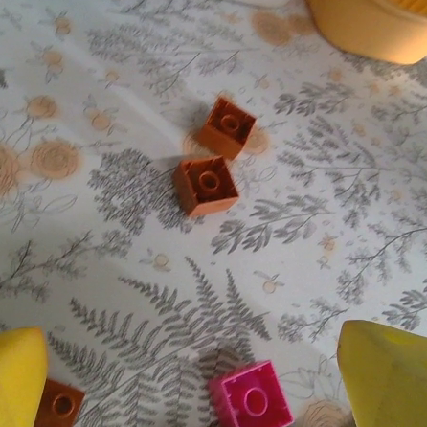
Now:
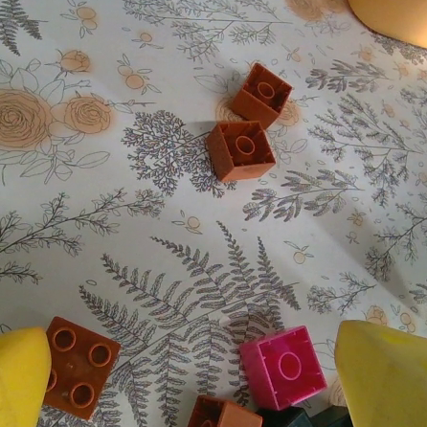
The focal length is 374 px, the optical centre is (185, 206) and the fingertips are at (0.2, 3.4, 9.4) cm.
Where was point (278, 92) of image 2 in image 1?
[242, 124]
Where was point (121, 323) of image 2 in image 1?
[89, 366]
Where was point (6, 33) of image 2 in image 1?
out of view
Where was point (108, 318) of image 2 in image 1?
[76, 363]
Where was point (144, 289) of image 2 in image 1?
[112, 331]
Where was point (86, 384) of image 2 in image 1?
out of view
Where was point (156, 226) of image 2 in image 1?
[123, 266]
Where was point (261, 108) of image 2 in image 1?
[226, 141]
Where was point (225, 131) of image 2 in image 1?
[188, 169]
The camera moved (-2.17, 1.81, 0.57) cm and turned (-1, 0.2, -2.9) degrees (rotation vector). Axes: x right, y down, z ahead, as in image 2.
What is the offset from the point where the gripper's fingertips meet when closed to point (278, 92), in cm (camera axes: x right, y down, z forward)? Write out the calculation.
Match in image 1: (242, 124)
Lens distortion: small
Corrected for the turn = (242, 124) rotated by (1, -0.2, 2.9) degrees = (245, 120)
Disparity in x = 245 - 278 = -33 px
Pixels from centre = 245 - 185 = 60 px
Depth = (focal length × move right - pixels from centre × move ahead) / disparity = (374 × (-2.17) - 60 × 0.57) / (-33) = (-811.58 - 34.2) / (-33) = -845.78 / (-33) = 25.6 cm
Right of the camera = (x - centre x) × depth / focal length = (278 - 185) × 25.6 / 374 = 6.4 cm
Down from the camera = (y - centre y) × depth / focal length = (92 - 206) × 25.6 / 374 = -7.8 cm
From the fingertips = (right, down, depth) - fingertips = (6.4, -7.8, 25.6) - (0.2, 3.4, 9.4) = (6.2, -11.2, 16.2) cm
Between the fingers? no
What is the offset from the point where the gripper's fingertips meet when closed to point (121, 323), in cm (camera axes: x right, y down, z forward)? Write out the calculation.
Match in image 1: (89, 366)
Lens distortion: small
Corrected for the turn = (89, 366) rotated by (1, -0.2, 2.9) degrees = (81, 353)
Disparity in x = 81 - 121 = -40 px
Pixels from centre = 81 - 185 = -104 px
Depth = (focal length × move right - pixels from centre × move ahead) / disparity = (374 × (-2.17) - (-104) × 0.57) / (-40) = (-811.58 - (-59.28)) / (-40) = -752.3 / (-40) = 18.8 cm
Right of the camera = (x - centre x) × depth / focal length = (121 - 185) × 18.8 / 374 = -3.2 cm
Down from the camera = (y - centre y) × depth / focal length = (323 - 206) × 18.8 / 374 = 5.9 cm
From the fingertips = (right, down, depth) - fingertips = (-3.2, 5.9, 18.8) - (0.2, 3.4, 9.4) = (-3.4, 2.5, 9.4) cm
Between the fingers? no
